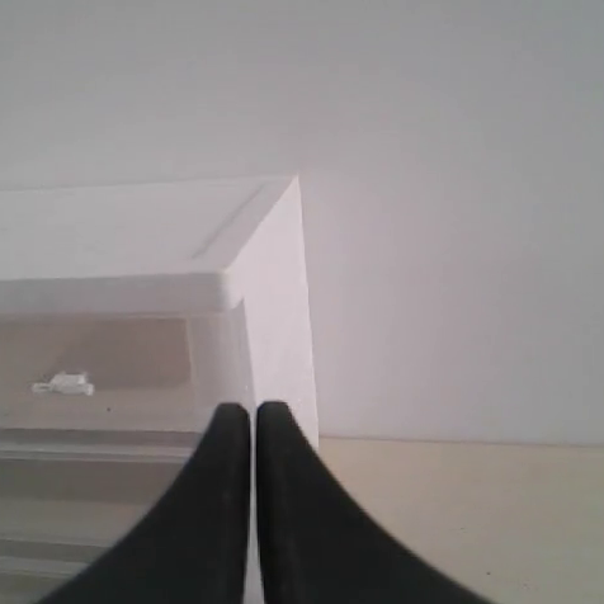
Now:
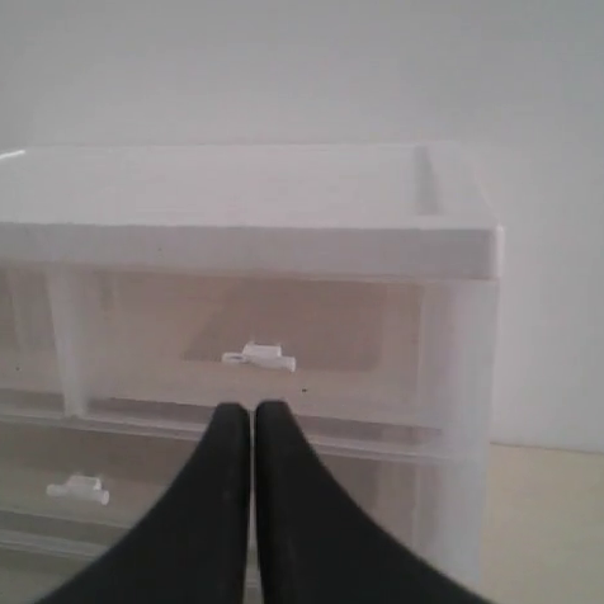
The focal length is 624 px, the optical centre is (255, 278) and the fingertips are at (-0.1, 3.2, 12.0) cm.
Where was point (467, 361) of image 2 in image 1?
[230, 376]
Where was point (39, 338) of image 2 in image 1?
out of view
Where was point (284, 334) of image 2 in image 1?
[96, 363]
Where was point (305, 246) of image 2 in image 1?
[83, 293]
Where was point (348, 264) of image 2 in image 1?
[118, 305]
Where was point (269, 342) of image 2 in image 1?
[78, 371]
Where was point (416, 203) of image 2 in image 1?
[198, 246]
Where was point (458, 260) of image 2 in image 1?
[198, 298]
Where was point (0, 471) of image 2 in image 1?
out of view
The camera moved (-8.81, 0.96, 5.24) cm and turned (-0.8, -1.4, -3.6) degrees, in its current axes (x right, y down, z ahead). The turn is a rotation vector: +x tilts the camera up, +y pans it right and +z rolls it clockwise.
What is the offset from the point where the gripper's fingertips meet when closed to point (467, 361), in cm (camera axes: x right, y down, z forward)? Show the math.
In image 1: (230, 376)
Lens distortion: small
Without the rotation = (230, 376) rotated by (0.8, 1.4, 3.6) degrees = (239, 366)
Parallax in x = 239 - 467 = -228 px
Pixels from centre = 239 - 255 = -16 px
Depth = (focal length * move right - pixels from centre * move ahead) / parallax = (624 * (-8.81) - (-16) * 5.24) / (-228) = (-5497.44 - (-83.84)) / (-228) = -5413.6 / (-228) = 23.7 cm
Right of the camera = (x - centre x) * depth / focal length = (467 - 255) * 23.7 / 624 = 8.1 cm
Down from the camera = (y - centre y) * depth / focal length = (361 - 278) * 23.7 / 624 = 3.2 cm
From the fingertips = (right, down, depth) - fingertips = (8.1, 3.2, 23.7) - (-0.1, 3.2, 12.0) = (8.2, 0.0, 11.7) cm
If I closed now, would that point be between the fingertips? no
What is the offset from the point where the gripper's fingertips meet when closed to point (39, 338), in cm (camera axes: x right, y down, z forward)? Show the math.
In image 1: out of view, so can't triangulate
Depth ~ 27.9 cm
Right of the camera = (x - centre x) * depth / focal length = (39 - 255) * 27.9 / 624 = -9.7 cm
Down from the camera = (y - centre y) * depth / focal length = (338 - 278) * 27.9 / 624 = 2.7 cm
From the fingertips = (right, down, depth) - fingertips = (-9.7, 2.7, 27.9) - (-0.1, 3.2, 12.0) = (-9.6, -0.5, 15.9) cm
If I closed now, would that point be between the fingertips? no
